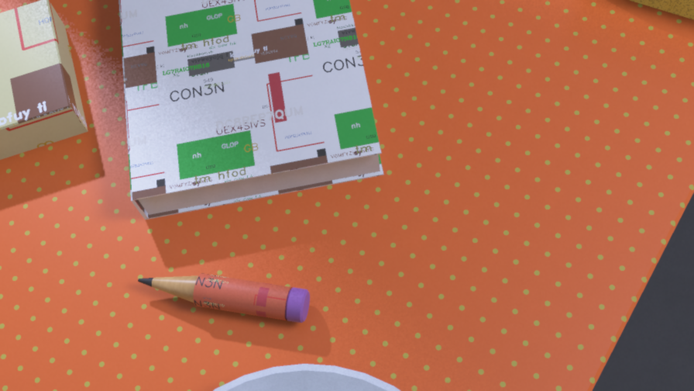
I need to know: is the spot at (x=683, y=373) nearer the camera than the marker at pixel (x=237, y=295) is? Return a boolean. false
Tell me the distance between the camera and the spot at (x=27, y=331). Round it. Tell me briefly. About 44 cm.
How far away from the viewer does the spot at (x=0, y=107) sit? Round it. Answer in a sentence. Its depth is about 47 cm.
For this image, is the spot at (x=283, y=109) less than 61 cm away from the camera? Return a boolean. true
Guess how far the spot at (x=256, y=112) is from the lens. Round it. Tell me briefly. Looks like 45 cm.
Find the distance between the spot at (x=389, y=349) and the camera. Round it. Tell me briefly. Close to 42 cm.
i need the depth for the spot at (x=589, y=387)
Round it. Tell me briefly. Approximately 40 cm.
